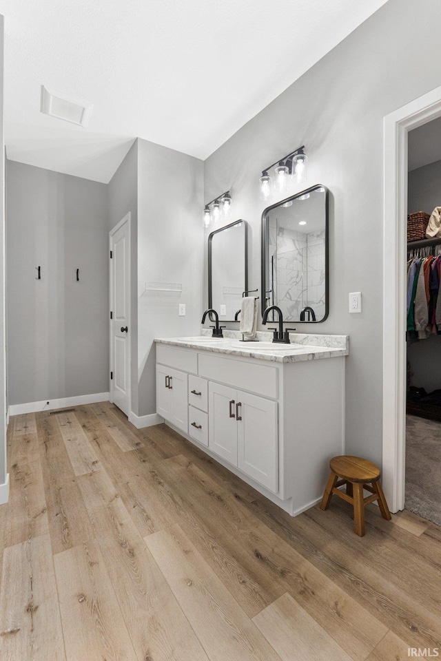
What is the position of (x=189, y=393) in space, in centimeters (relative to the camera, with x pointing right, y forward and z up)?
(-23, 239, -48)

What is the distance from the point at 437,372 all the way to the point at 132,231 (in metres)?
3.59

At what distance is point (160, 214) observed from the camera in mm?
3002

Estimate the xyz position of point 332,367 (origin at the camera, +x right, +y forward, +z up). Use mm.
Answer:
(637, 1785, -210)

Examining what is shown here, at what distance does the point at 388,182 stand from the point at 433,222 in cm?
193

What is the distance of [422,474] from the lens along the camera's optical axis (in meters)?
2.04

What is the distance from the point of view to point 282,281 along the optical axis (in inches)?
92.1

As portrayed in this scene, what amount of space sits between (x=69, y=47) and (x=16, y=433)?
2.94 m

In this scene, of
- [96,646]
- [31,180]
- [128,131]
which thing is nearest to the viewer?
[96,646]

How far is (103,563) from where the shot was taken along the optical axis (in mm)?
1323

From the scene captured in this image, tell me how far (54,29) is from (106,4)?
38 centimetres

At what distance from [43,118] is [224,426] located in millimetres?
2890

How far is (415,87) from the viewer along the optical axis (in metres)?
1.51

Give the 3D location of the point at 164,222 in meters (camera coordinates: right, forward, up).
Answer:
(-0.54, 3.03, 1.04)

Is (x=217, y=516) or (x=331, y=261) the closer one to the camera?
(x=217, y=516)

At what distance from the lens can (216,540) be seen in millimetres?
1445

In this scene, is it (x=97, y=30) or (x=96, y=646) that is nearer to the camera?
(x=96, y=646)

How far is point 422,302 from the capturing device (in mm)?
3082

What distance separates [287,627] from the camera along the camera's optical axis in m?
1.04

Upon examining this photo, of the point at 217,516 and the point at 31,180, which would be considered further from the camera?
the point at 31,180

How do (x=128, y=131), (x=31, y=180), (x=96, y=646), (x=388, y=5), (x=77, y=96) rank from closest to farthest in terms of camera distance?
(x=96, y=646), (x=388, y=5), (x=77, y=96), (x=128, y=131), (x=31, y=180)

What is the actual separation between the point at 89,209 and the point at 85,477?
121 inches

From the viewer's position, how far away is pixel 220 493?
1835 mm
